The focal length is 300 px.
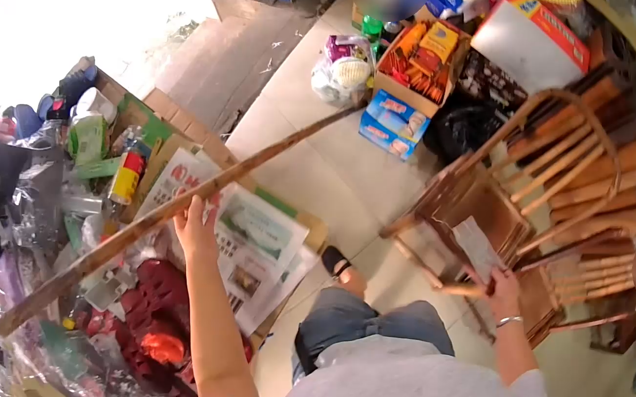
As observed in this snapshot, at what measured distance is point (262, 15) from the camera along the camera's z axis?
1659 mm

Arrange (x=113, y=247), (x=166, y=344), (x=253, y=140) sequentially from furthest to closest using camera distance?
(x=253, y=140)
(x=166, y=344)
(x=113, y=247)

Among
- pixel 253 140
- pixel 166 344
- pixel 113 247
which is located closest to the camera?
pixel 113 247

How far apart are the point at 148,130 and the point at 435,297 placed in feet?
4.258

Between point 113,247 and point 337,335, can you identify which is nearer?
point 113,247

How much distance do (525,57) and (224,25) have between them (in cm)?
197.8

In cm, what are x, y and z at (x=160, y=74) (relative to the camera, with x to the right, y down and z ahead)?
(-123.9, -98.5, 199.3)

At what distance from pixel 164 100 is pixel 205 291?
85.1 cm

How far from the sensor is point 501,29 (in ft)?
2.644

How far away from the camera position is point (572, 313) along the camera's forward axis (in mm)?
1133

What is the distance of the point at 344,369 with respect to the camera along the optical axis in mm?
277

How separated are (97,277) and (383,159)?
4.134 feet

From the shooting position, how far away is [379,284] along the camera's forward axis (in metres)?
1.254

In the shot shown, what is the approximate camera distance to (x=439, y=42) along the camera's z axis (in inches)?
38.56

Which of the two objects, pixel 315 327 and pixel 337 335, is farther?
pixel 315 327

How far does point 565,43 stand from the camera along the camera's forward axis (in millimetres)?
682

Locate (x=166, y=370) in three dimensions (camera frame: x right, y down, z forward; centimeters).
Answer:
(-32.7, 37.3, 50.9)

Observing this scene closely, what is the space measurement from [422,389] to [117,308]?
617mm

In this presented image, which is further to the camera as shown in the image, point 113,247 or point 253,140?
point 253,140

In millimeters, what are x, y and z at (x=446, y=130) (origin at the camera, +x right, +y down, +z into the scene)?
(551, -291, 1179)

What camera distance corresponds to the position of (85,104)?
0.559m

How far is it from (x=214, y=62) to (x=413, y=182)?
1.316 metres

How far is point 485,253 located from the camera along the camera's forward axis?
567 mm
